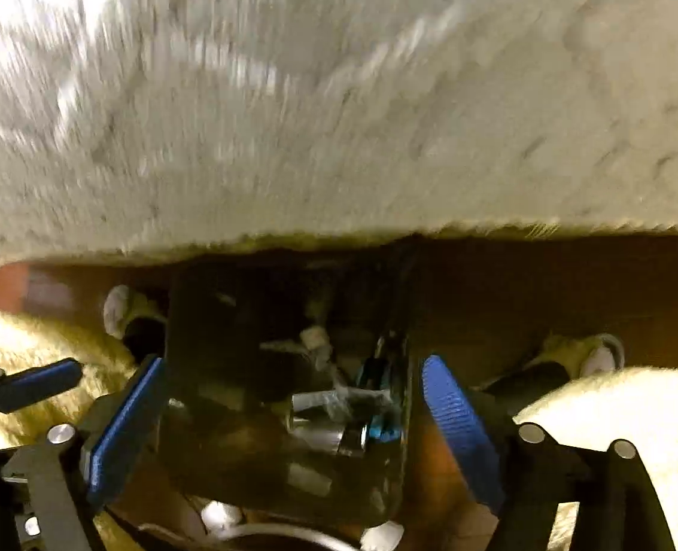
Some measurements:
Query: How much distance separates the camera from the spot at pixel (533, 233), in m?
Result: 0.16 metres
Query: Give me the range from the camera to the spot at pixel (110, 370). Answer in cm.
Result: 34 centimetres
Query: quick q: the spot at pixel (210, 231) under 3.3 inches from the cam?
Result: no
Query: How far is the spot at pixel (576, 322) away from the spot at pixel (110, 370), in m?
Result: 0.56 metres
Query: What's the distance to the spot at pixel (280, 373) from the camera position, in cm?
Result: 45 centimetres
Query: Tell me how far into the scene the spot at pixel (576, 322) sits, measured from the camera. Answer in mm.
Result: 405 millimetres
